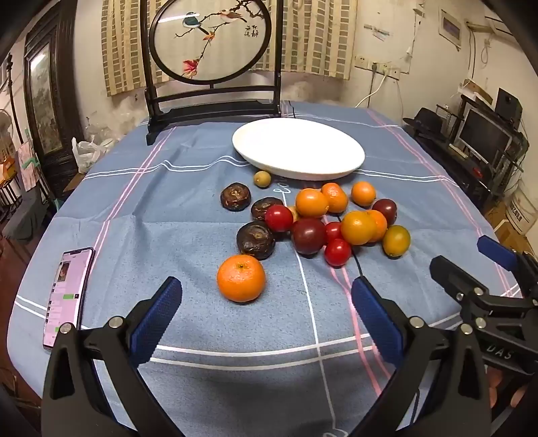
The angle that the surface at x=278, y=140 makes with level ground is 5 deg.
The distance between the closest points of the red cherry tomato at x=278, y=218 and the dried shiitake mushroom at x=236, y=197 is 5cm.
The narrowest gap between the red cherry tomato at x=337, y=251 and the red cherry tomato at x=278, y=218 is 4cm.
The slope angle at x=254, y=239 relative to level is 8 deg.
